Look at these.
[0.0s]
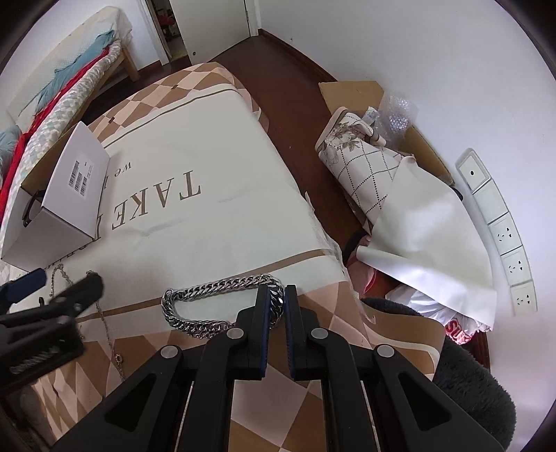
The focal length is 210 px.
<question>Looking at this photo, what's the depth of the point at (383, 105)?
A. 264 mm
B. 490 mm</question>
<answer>B</answer>
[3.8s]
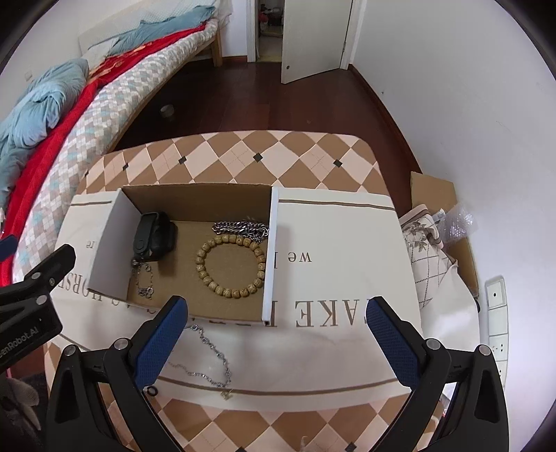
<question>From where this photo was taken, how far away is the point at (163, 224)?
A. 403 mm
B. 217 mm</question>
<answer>B</answer>
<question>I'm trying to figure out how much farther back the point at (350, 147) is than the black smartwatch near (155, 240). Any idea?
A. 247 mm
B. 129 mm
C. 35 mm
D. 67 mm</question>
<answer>B</answer>
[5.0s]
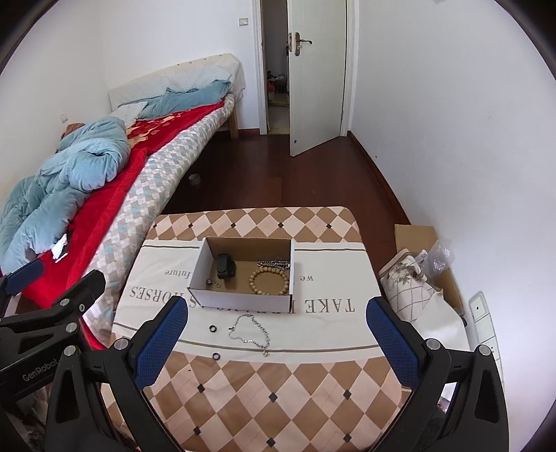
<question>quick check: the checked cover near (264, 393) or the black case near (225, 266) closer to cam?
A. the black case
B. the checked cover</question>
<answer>B</answer>
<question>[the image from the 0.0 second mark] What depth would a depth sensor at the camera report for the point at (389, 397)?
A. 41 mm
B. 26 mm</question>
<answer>A</answer>
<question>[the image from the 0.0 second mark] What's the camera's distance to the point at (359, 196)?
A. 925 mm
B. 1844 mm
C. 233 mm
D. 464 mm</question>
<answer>D</answer>
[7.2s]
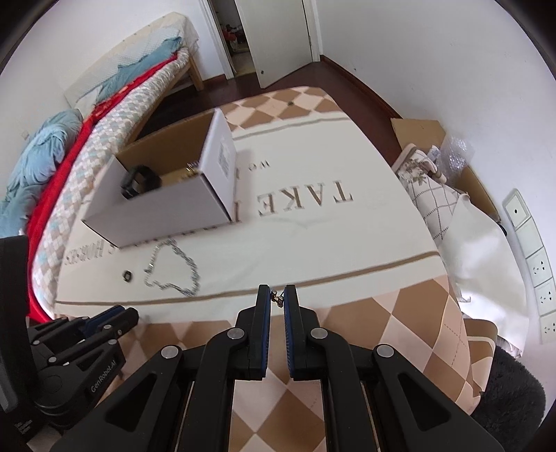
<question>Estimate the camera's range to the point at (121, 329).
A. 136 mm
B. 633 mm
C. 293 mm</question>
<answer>A</answer>
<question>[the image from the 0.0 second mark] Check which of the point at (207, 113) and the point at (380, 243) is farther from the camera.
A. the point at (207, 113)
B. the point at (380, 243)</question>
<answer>B</answer>
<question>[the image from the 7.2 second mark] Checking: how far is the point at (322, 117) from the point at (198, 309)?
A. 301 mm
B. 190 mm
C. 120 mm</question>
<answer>A</answer>
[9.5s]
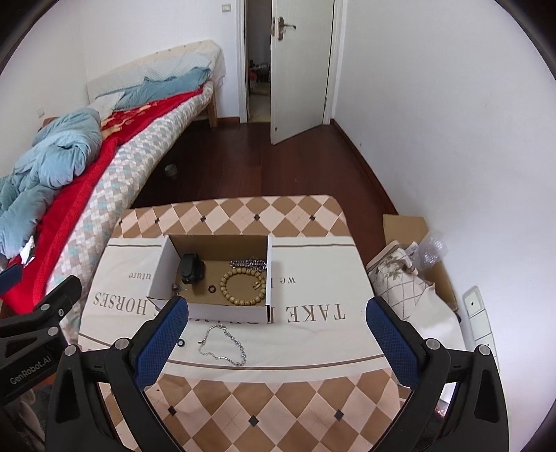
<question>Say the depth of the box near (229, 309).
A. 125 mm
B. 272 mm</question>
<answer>B</answer>
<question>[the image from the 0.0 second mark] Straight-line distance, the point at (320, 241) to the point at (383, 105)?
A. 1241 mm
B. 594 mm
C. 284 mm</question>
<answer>B</answer>
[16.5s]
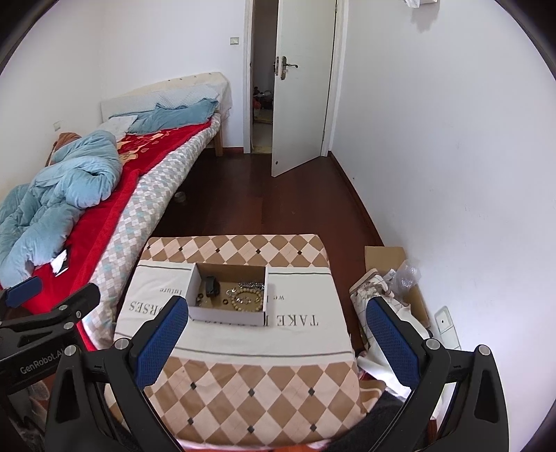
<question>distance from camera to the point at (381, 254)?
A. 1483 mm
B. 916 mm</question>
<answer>B</answer>
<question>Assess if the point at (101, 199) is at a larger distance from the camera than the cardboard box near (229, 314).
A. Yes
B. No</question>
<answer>A</answer>
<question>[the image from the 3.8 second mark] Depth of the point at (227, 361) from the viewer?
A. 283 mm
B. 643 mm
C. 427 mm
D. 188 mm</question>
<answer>D</answer>
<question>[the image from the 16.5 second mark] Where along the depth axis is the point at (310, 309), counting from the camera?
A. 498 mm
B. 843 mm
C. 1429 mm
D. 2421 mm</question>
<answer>A</answer>
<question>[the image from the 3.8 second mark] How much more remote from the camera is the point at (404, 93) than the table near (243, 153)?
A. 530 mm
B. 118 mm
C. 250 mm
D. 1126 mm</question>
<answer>A</answer>
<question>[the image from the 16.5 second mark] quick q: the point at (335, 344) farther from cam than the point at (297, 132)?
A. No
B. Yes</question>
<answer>A</answer>
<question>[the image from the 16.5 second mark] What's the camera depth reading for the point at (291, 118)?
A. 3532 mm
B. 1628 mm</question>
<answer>B</answer>
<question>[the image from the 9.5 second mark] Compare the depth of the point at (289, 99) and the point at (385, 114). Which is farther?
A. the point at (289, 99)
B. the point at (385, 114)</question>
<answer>A</answer>
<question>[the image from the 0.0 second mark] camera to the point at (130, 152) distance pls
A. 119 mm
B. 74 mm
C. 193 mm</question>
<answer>C</answer>
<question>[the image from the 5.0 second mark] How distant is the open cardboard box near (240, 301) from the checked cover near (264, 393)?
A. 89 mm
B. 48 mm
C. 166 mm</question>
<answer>C</answer>
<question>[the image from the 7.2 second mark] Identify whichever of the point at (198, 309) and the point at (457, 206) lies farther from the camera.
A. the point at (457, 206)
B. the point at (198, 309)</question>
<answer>A</answer>
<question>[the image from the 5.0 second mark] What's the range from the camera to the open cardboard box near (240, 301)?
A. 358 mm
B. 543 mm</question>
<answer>A</answer>
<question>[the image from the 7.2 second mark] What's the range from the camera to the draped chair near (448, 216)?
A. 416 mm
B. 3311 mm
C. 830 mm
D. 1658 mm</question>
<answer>A</answer>
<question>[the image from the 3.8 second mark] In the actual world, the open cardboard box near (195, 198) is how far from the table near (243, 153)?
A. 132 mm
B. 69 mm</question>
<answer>A</answer>
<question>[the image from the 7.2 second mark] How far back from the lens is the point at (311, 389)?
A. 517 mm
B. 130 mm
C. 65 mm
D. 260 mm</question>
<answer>B</answer>
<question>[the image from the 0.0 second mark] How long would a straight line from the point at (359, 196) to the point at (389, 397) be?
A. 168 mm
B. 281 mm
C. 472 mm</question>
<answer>C</answer>
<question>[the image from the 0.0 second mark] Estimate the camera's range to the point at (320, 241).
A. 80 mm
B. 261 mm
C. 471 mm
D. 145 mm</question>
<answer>D</answer>
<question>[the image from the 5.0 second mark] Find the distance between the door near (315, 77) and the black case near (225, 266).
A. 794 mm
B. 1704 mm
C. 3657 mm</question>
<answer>B</answer>
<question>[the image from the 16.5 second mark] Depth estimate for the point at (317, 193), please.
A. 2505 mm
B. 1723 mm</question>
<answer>B</answer>
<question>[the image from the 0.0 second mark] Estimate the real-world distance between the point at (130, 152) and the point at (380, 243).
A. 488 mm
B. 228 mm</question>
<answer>A</answer>
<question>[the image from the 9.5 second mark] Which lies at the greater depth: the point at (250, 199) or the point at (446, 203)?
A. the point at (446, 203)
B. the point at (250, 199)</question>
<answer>A</answer>
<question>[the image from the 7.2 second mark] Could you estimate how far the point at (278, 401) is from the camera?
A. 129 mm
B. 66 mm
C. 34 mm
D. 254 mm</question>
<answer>A</answer>
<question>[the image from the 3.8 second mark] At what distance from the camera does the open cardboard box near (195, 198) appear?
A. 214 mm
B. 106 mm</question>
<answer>A</answer>
